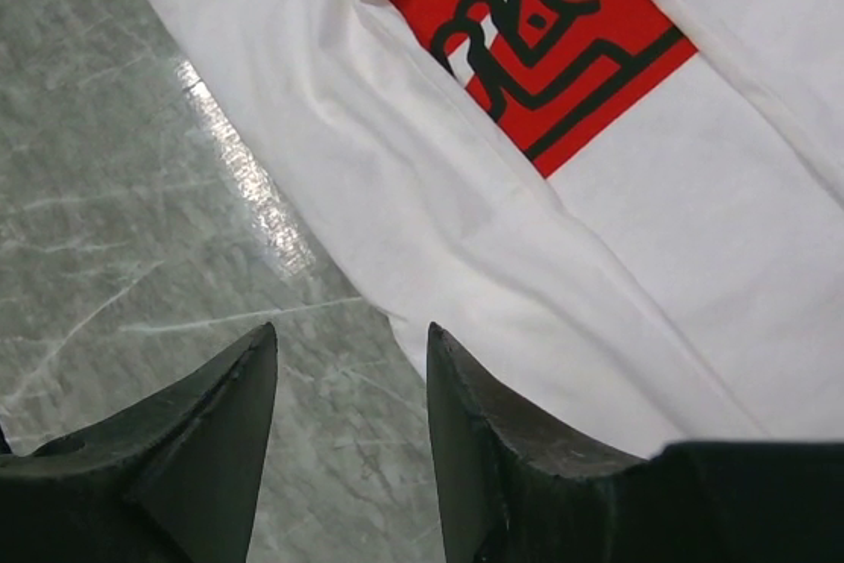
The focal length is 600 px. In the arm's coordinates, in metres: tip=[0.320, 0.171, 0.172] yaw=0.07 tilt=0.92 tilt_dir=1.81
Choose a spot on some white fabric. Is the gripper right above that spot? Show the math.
White fabric: pixel (653, 293)
Where the gripper would land: (427, 311)
Error right in the image: about 0.106 m
Error up in the image: about 0.010 m
Image right, in the arm's axes = (cos(yaw), sin(yaw)) = (cos(0.07), sin(0.07)) = (0.998, 0.070)
Image up, in the arm's axes = (-sin(yaw), cos(yaw)) = (-0.070, 0.998)
Move = error right * image right + error up * image up = 0.106 * (0.998, 0.070) + 0.010 * (-0.070, 0.998) = (0.105, 0.017) m
Target = tip + move = (0.320, 0.171) + (0.105, 0.017) = (0.425, 0.188) m
Length of the move = sqrt(0.105^2 + 0.017^2) = 0.106 m
Lined up (within 0.02 m)? 0.106 >= 0.02, so no
